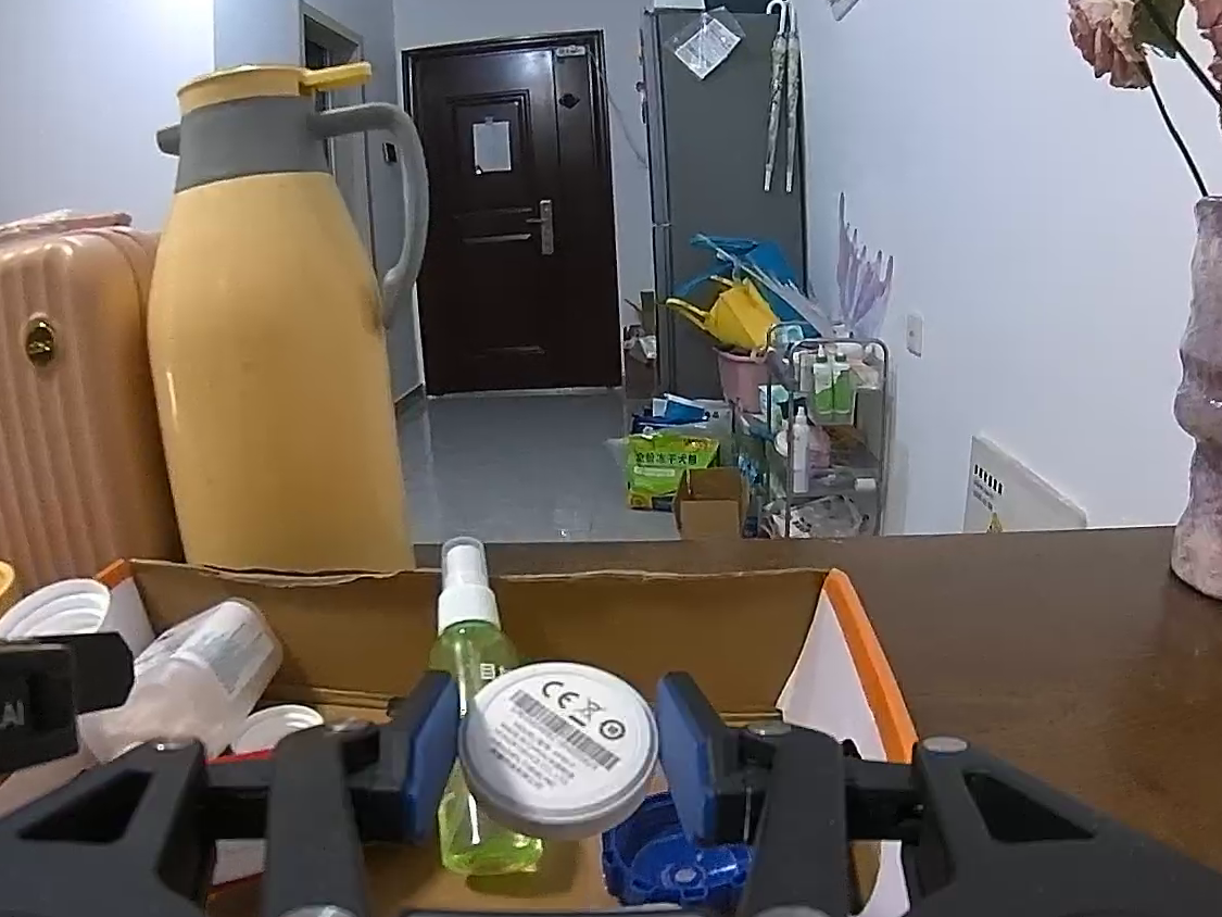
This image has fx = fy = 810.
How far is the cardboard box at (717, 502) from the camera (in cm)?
212.4
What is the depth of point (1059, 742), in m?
0.286
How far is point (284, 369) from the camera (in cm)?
39.8
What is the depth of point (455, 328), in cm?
464.1
